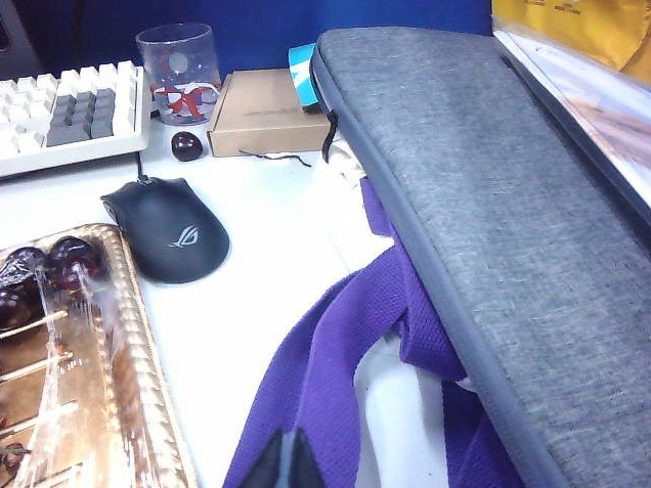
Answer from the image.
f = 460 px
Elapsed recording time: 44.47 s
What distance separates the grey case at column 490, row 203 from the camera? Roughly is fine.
9 inches
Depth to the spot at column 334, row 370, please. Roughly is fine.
8 inches
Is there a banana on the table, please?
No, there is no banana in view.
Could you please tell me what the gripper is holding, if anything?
The gripper does not appear to be holding anything.
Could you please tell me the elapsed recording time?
44.47 s
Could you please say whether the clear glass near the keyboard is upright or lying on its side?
Upright
